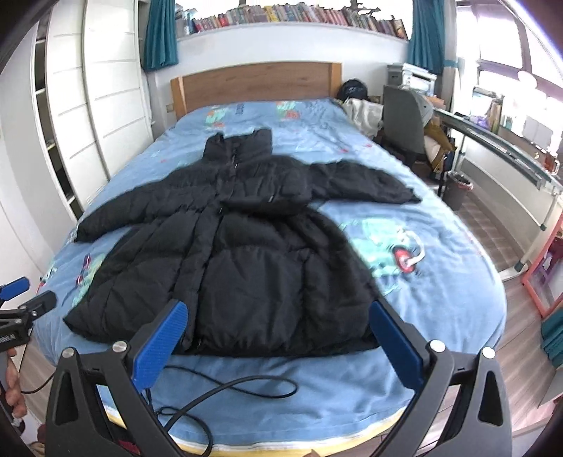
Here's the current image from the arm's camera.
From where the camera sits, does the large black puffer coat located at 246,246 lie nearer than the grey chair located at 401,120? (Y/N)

Y

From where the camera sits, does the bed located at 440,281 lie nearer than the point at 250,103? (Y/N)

Y

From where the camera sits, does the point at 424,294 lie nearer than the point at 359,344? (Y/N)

N

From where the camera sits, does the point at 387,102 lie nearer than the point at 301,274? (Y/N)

N

